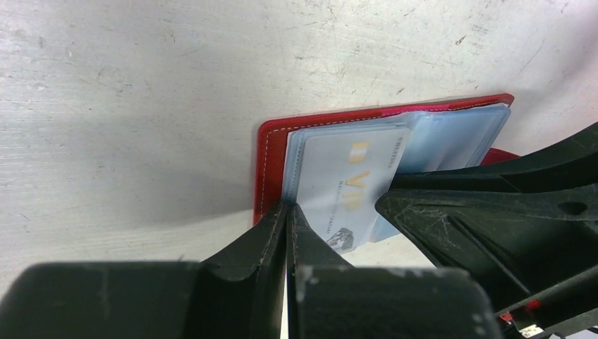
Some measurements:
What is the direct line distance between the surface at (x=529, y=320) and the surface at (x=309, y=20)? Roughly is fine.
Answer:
~171 mm
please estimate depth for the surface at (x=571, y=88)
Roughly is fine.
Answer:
~210 mm
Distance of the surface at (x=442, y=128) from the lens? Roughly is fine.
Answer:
~166 mm
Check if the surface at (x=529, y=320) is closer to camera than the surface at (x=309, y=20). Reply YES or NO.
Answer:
NO
